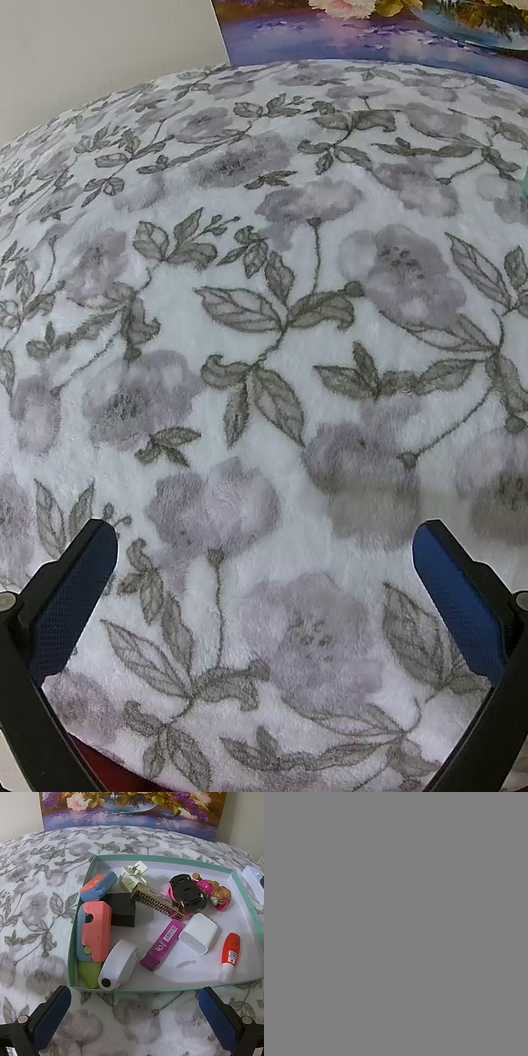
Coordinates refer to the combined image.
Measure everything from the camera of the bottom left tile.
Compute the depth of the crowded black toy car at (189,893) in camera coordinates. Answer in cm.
20.0 centimetres.
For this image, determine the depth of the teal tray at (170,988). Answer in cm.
17.3 centimetres.
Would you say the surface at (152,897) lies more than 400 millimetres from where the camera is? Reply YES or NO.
NO.
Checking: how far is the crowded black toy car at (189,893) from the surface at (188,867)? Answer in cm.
11.6 centimetres.
